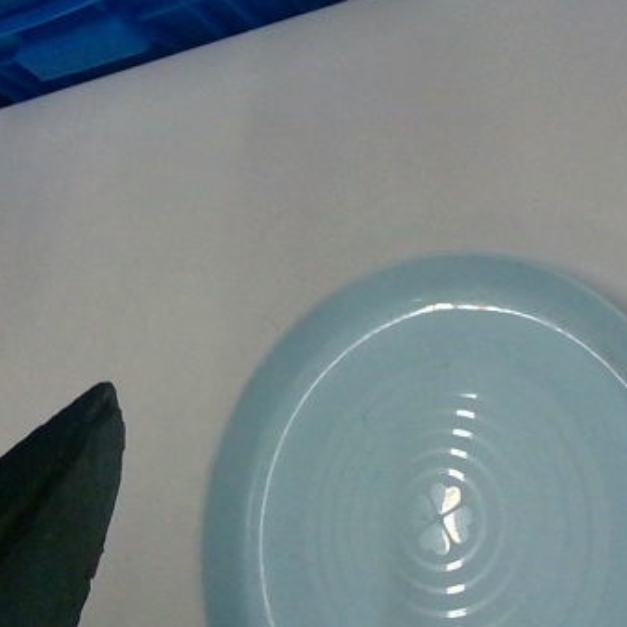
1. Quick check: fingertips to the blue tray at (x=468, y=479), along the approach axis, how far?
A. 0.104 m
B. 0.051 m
A.
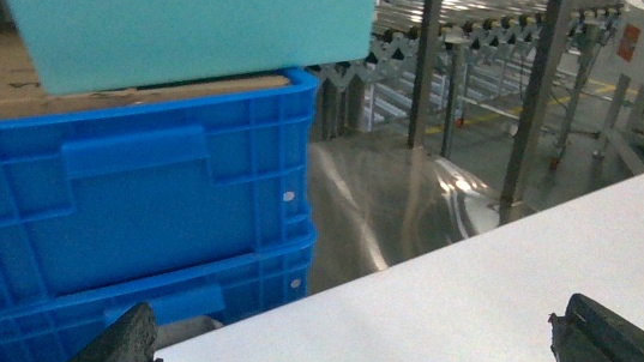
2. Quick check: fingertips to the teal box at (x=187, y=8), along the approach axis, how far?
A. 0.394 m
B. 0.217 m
A.
